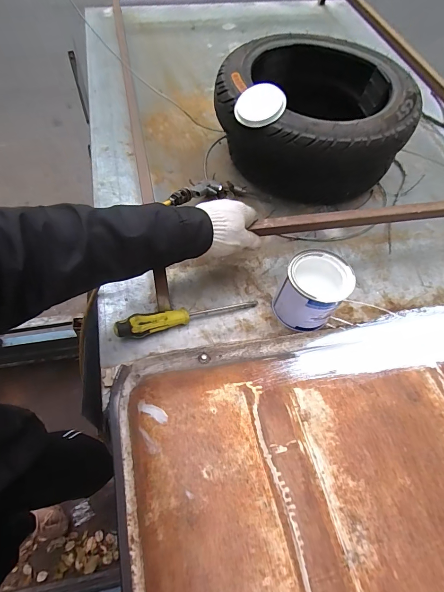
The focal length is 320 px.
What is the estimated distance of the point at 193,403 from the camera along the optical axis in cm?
38.6

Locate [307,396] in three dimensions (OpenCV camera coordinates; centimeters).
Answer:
(10.0, 12.4, 40.2)

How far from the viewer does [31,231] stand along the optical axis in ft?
0.956

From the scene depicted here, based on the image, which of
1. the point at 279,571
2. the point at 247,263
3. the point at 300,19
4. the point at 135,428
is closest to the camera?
the point at 279,571

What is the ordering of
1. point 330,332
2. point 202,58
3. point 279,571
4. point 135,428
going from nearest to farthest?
point 279,571 → point 135,428 → point 330,332 → point 202,58

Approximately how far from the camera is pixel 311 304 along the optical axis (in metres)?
0.463

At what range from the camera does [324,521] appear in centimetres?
32.7

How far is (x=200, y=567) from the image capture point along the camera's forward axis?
29.8cm

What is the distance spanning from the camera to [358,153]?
0.562 metres

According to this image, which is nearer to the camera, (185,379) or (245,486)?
(245,486)

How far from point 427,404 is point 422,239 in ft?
1.213

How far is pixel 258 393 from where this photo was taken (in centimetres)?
39.6

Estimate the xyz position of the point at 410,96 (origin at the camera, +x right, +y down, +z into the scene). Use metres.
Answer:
(0.313, -0.337, 0.625)

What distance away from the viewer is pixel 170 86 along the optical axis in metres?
0.862

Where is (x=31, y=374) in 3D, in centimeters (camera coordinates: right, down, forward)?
(-88.2, 36.5, 136.8)

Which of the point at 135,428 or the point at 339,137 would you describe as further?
the point at 339,137

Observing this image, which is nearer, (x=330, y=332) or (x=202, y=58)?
(x=330, y=332)

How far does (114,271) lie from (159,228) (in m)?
0.074

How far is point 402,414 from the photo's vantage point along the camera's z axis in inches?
15.86

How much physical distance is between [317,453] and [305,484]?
0.039 meters

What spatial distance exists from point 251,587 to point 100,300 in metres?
0.407

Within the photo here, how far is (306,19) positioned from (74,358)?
1571 millimetres

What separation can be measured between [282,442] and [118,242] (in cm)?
28.8
